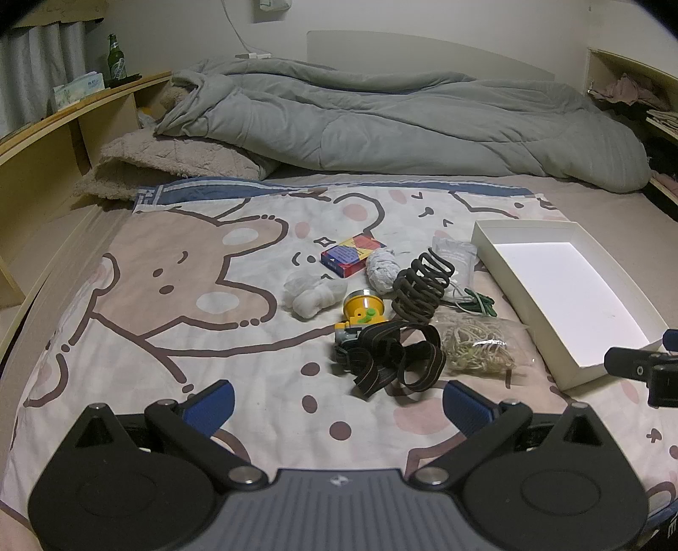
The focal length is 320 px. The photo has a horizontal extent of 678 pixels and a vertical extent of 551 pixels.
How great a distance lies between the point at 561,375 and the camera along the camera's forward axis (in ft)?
1.019

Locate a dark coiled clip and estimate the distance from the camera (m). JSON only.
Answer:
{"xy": [422, 284], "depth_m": 0.384}

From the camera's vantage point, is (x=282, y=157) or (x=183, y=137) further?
(x=282, y=157)

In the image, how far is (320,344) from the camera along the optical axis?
0.376 metres

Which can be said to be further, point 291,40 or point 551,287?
point 291,40

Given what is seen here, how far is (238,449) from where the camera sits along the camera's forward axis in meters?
0.278

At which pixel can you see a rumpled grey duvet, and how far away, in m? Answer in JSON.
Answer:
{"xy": [382, 123], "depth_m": 0.750}

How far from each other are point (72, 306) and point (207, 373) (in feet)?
0.885

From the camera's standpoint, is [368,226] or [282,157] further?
[282,157]

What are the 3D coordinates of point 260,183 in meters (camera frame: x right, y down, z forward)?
(-0.179, -0.287, 0.674)

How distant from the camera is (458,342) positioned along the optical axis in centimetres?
35.2

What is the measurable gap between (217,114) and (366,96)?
48.0 centimetres

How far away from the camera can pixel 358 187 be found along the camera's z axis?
24.24 inches

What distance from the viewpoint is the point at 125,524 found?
0.123ft

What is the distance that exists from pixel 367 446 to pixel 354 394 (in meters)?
0.062

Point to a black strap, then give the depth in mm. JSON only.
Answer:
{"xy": [392, 358], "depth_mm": 331}

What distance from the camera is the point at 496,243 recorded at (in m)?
0.532

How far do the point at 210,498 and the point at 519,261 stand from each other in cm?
58.0

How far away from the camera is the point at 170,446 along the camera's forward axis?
0.074m

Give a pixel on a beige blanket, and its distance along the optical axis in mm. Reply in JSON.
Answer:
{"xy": [170, 165], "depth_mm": 592}

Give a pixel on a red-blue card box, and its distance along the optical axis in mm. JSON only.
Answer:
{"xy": [352, 254], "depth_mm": 491}

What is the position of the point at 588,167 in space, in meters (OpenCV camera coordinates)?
(0.880, -0.495, 0.764)

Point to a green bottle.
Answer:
[115,62]
